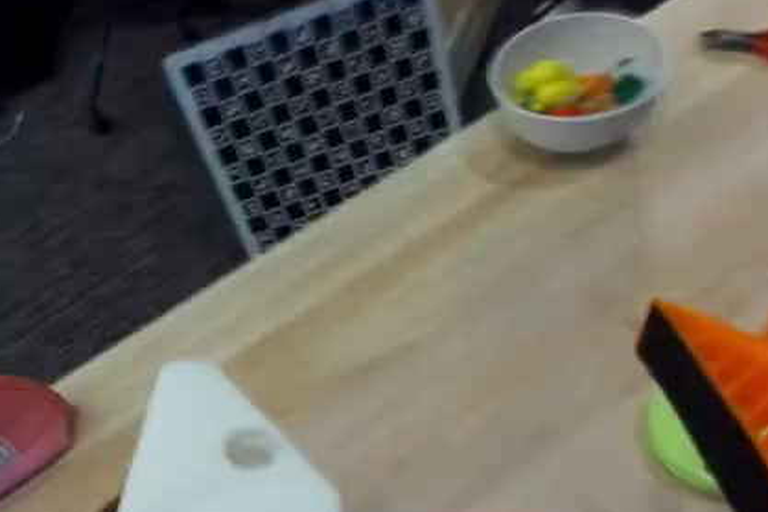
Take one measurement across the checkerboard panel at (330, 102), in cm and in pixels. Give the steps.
True span ≈ 65.0 cm
Edge pixels: (203, 159), (446, 51)
Apparent span = √((446 − 203)² + (159 − 51)²) = 266 px
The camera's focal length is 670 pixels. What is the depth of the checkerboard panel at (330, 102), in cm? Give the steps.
Depth = focal length × true span ÷ apparent span = 670 × 65.0 ÷ 266 = 163.7 cm
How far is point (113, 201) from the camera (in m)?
2.39
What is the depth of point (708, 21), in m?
0.70
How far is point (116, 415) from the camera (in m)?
0.59
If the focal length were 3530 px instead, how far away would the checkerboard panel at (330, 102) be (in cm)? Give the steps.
Depth = focal length × true span ÷ apparent span = 3530 × 65.0 ÷ 266 = 862.6 cm
